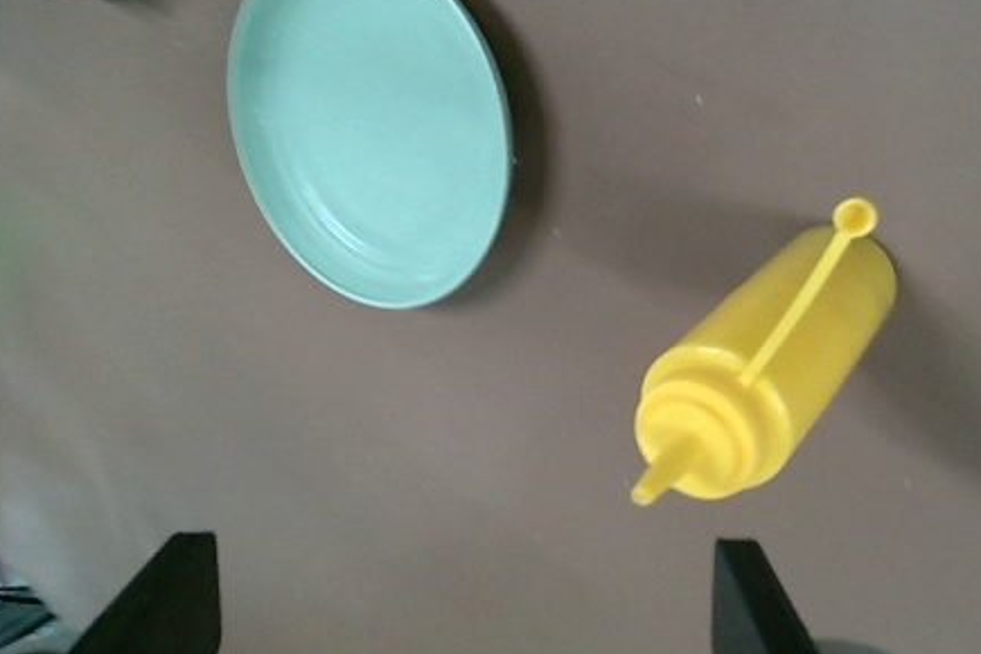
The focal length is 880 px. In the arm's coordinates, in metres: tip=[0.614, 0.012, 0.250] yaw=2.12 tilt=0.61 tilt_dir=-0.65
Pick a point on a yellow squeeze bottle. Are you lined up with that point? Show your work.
Yellow squeeze bottle: pixel (734, 398)
Going straight down, the gripper lands at: (737, 307)
Gap right in the image ≈ 0.013 m
Gap up in the image ≈ -0.011 m
Image right, in the arm's axes = (cos(yaw), sin(yaw)) = (cos(2.12), sin(2.12)) = (-0.522, 0.853)
Image up, in the arm's axes = (-sin(yaw), cos(yaw)) = (-0.853, -0.522)
Move = gap right · image right + gap up · image up = 0.013 · (-0.522, 0.853) + (-0.011) · (-0.853, -0.522) = (0.003, 0.017) m
Target = tip + move = (0.614, 0.012) + (0.003, 0.017) = (0.617, 0.029) m
Length of the move = √(0.003² + 0.017²) = 0.017 m
Lined up (within 0.02 m)? 0.017 < 0.02, so yes
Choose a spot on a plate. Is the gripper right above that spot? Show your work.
Plate: pixel (368, 98)
Going straight down, the gripper lands at: (737, 307)
Gap right in the image ≈ -0.250 m
Gap up in the image ≈ 0.032 m
Image right, in the arm's axes = (cos(yaw), sin(yaw)) = (cos(2.12), sin(2.12)) = (-0.522, 0.853)
Image up, in the arm's axes = (-sin(yaw), cos(yaw)) = (-0.853, -0.522)
Move = gap right · image right + gap up · image up = -0.250 · (-0.522, 0.853) + 0.032 · (-0.853, -0.522) = (0.103, -0.230) m
Target = tip + move = (0.614, 0.012) + (0.103, -0.230) = (0.717, -0.218) m
Length of the move = √(0.103² + (-0.230)²) = 0.252 m
Lined up (within 0.02 m)? 0.252 ≥ 0.02, so no
